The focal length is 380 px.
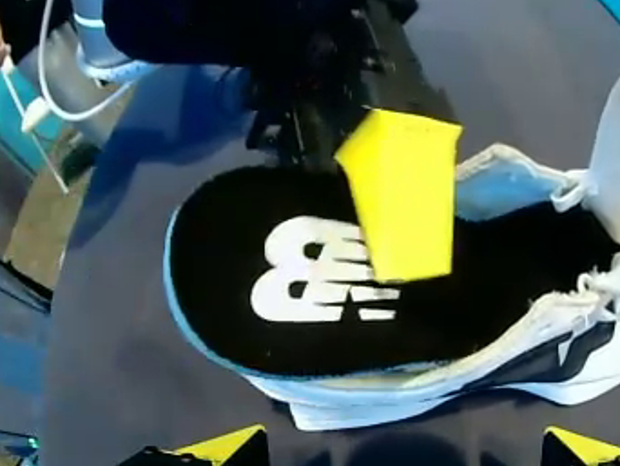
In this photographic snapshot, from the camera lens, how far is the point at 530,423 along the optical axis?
0.17 metres

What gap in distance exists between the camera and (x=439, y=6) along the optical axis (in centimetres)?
39.3

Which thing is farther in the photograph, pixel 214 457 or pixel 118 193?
pixel 118 193

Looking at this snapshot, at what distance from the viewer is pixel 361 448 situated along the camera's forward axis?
0.18 metres

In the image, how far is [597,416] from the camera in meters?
0.15

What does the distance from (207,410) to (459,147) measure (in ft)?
0.84

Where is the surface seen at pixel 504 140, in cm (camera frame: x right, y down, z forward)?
(14.7, -7.8, 26.6)

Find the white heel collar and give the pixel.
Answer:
(211,352)

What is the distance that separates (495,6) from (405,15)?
1.283 ft

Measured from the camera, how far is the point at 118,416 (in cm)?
23.2

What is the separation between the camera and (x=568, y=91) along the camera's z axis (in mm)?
283

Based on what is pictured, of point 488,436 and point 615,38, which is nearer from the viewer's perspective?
point 488,436

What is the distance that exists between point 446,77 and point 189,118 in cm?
25.1

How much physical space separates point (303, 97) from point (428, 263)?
0.270 feet

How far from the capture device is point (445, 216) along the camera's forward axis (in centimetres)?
9.2

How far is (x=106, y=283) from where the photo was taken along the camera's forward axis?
292mm

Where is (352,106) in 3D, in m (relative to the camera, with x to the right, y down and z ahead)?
(0.010, -0.034, 0.098)

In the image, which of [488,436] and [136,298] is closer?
[488,436]
